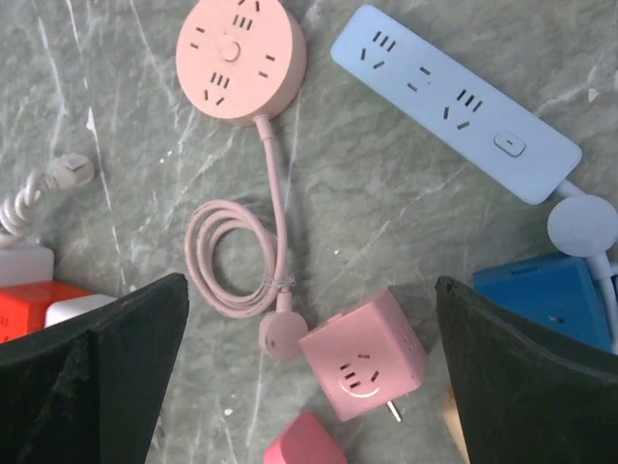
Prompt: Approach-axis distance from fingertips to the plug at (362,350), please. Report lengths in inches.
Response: Roughly 1.1 inches ahead of the tips.

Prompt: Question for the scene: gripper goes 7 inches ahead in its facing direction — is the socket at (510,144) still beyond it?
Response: No.

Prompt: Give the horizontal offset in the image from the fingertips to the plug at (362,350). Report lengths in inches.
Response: Just about 1.1 inches right.

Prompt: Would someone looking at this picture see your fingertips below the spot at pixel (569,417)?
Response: No.

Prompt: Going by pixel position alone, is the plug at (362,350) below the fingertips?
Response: Yes.

